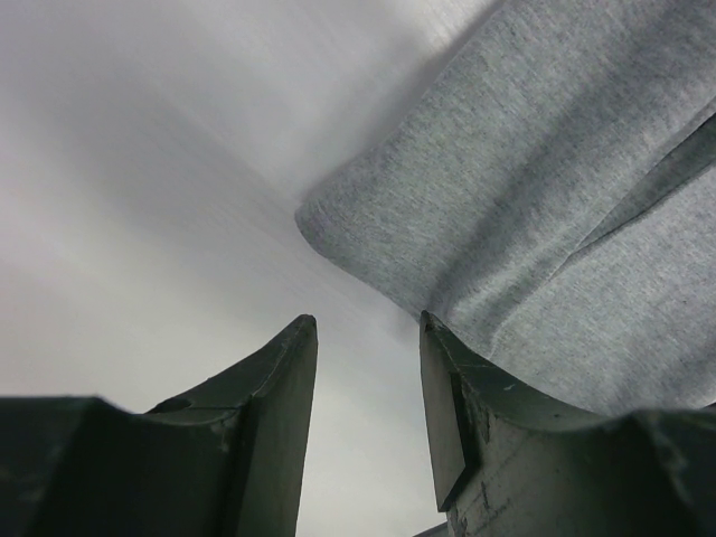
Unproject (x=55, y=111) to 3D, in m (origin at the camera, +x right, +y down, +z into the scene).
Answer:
(-0.112, -0.057, 0.156)

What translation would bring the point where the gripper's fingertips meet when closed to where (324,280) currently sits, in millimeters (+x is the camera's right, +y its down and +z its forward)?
(-18, -14, 44)

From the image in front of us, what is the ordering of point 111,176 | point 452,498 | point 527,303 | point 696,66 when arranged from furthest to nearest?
point 527,303 → point 111,176 → point 696,66 → point 452,498

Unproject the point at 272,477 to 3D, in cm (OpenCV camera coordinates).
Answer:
(-1.8, 4.0, 8.4)

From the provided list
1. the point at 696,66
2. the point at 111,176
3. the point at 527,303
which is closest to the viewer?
the point at 696,66

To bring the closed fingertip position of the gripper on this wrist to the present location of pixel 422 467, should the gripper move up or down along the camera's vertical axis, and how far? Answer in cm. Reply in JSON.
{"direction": "down", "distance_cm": 10.1}

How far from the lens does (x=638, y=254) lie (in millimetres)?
178

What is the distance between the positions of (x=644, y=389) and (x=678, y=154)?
117mm

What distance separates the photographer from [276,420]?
88 millimetres

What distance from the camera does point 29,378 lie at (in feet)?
0.755

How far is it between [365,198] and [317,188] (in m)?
0.020

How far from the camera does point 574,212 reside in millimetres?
153

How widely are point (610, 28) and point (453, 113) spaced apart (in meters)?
0.054

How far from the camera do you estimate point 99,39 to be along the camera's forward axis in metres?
0.144

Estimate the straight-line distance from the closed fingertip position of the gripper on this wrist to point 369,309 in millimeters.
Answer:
53

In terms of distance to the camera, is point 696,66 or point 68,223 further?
point 68,223

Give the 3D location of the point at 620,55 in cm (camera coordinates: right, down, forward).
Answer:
(8.3, -6.9, 14.0)

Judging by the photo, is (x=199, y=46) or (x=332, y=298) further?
(x=332, y=298)

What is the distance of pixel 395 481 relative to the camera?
0.896ft

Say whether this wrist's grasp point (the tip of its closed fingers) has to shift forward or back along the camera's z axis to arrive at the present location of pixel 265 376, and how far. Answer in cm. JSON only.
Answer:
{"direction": "back", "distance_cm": 5.8}

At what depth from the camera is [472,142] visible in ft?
0.513

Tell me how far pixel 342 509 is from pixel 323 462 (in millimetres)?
53

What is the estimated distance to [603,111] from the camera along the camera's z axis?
144 mm

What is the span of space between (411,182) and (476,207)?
1.10 inches

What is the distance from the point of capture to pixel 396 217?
170 mm

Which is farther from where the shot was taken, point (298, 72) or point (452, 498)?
point (298, 72)
